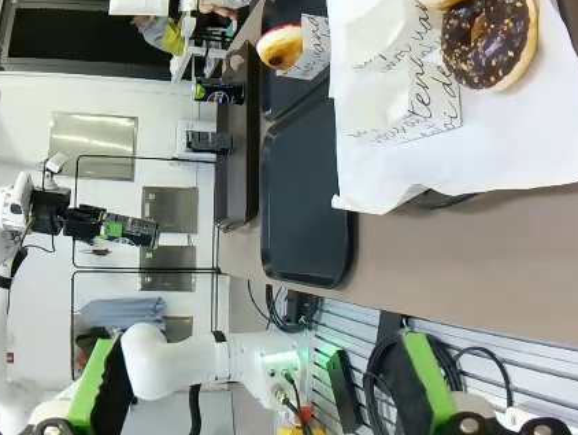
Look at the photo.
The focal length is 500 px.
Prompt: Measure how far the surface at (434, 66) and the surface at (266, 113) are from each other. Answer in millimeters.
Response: I'd say 528 mm.

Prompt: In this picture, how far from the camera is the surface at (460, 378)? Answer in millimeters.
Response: Roughly 617 mm.

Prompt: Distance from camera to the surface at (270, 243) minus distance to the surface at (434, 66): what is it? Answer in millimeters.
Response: 472 mm behind.

